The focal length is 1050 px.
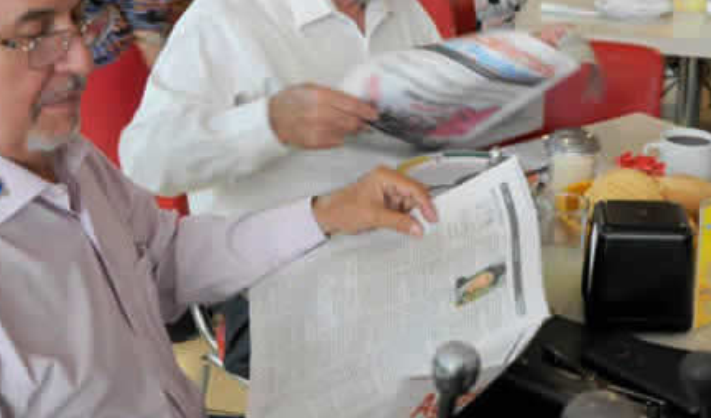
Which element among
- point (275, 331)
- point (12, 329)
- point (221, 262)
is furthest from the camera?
point (221, 262)

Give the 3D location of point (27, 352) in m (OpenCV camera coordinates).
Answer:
(-0.34, 0.15, 1.16)

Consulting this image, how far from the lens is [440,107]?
1.56 m

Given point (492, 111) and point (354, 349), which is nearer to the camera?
point (354, 349)

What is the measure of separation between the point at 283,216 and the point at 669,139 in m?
0.76

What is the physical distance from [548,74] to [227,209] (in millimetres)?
781

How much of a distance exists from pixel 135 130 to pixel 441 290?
810 mm

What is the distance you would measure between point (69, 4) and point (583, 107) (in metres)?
1.43

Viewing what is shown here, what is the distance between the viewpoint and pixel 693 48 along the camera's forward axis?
2913mm

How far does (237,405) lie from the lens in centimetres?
277

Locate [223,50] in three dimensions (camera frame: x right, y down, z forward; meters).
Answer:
(-0.25, -0.30, 2.03)

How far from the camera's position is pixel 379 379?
1304mm

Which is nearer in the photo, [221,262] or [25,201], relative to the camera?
[25,201]

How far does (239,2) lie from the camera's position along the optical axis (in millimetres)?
2066

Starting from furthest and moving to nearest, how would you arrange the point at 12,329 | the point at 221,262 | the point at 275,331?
1. the point at 221,262
2. the point at 275,331
3. the point at 12,329

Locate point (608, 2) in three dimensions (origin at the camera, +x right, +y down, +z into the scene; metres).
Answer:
(0.79, -0.64, 3.20)

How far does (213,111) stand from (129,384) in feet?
2.46

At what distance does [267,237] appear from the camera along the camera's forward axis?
162 centimetres

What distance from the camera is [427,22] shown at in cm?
237

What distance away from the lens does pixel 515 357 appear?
1.24 meters

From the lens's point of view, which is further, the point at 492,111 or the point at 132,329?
the point at 492,111

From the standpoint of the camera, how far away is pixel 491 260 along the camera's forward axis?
1.37 meters

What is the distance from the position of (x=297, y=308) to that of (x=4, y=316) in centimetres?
38
